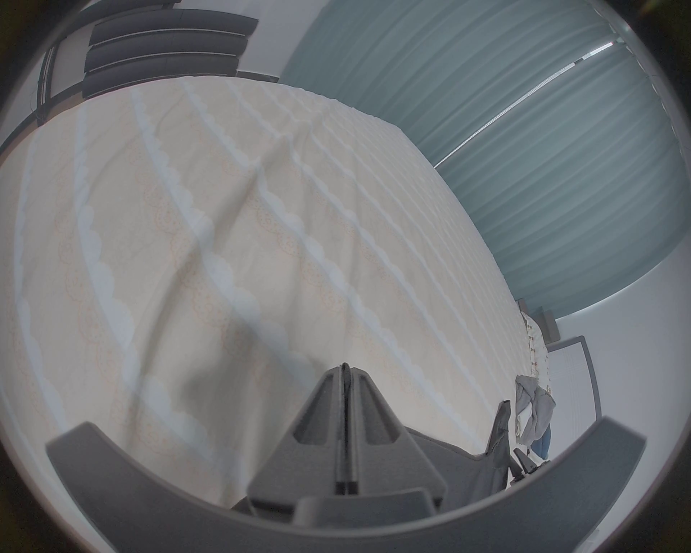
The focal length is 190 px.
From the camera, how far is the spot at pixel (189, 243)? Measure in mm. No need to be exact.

roughly 102 millimetres

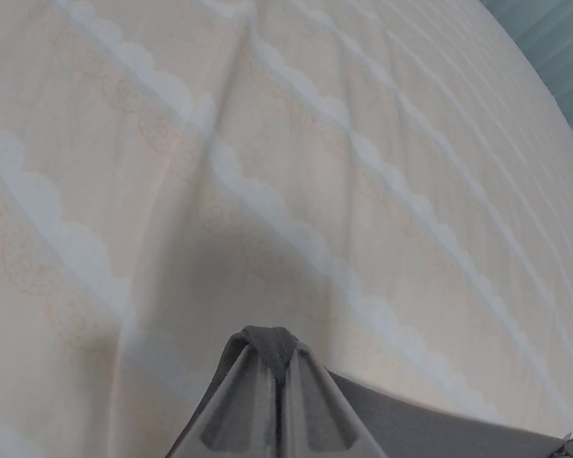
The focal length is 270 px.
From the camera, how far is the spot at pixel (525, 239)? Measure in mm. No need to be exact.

roughly 236 millimetres

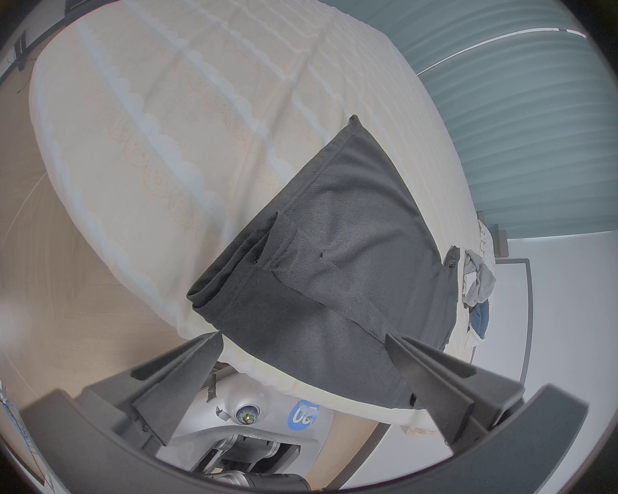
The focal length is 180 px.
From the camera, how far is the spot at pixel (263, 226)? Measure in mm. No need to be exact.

roughly 133 millimetres

